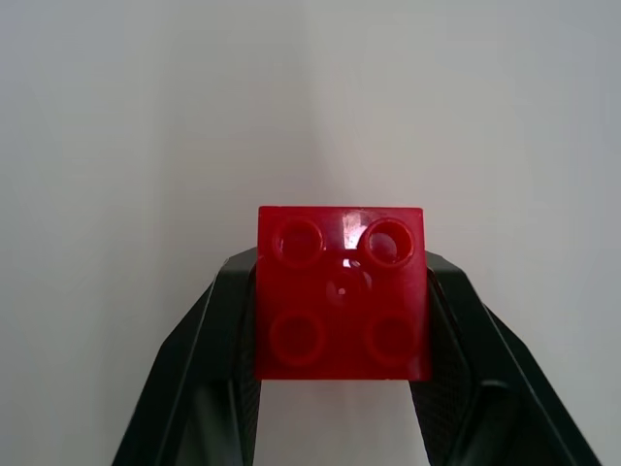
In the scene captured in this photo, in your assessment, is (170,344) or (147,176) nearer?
(170,344)

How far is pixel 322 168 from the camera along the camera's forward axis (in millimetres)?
125

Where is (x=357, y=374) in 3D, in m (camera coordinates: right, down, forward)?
(0.009, 0.026, 0.069)

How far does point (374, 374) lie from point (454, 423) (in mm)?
15

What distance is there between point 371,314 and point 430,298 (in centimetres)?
1.2

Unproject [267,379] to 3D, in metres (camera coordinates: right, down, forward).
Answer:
(-0.007, 0.027, 0.070)

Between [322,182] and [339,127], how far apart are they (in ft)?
0.067

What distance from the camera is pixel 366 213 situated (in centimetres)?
7.4

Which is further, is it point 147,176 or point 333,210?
point 147,176

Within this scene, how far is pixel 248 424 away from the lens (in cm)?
6.8

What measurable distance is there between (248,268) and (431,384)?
0.041 metres

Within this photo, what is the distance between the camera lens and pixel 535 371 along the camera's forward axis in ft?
0.193

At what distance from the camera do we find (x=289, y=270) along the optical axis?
0.238 ft

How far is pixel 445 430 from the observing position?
65 millimetres

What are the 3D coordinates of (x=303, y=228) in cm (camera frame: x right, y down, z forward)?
(0.0, -0.1, 7.4)

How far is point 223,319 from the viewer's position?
0.063m

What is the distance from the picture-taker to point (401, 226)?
0.072 metres

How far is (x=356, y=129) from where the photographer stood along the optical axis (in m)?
0.128

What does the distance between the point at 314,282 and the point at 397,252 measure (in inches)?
0.66

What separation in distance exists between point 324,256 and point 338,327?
1.3cm

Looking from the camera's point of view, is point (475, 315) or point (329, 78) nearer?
point (475, 315)
